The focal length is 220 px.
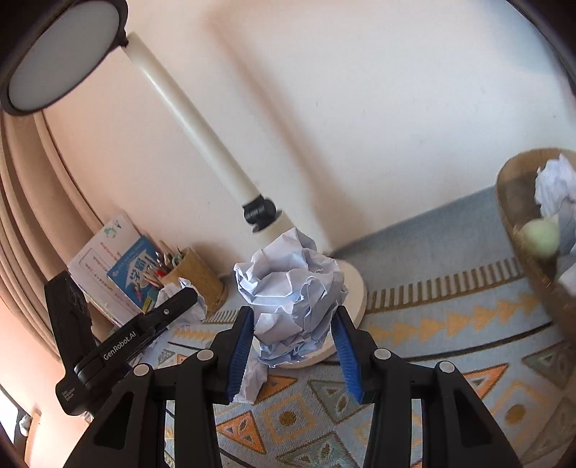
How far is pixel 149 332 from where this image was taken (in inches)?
5.34

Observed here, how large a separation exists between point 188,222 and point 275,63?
330mm

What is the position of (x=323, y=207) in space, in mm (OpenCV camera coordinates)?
(44, -61, 293)

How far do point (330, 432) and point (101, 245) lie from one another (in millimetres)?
596

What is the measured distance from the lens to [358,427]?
130mm

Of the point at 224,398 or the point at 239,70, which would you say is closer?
the point at 224,398

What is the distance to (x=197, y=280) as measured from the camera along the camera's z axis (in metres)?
0.391

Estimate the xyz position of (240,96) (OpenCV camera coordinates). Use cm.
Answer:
(-6.1, -19.1, 21.7)

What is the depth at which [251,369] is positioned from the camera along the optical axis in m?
0.212

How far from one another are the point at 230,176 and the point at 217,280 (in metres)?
0.263

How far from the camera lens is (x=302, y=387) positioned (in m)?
0.191

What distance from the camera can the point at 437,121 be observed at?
163mm

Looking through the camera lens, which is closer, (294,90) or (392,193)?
(294,90)

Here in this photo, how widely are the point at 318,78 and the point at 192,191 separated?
27.9cm

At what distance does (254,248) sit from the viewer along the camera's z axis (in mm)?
388

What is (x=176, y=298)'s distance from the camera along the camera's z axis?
17.1 cm

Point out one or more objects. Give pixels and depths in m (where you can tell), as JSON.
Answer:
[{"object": "pale green ball", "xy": [540, 234]}, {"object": "woven basket", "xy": [518, 252]}, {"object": "larger crumpled paper ball", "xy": [292, 288], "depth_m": 0.099}]

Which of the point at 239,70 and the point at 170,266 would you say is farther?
the point at 170,266
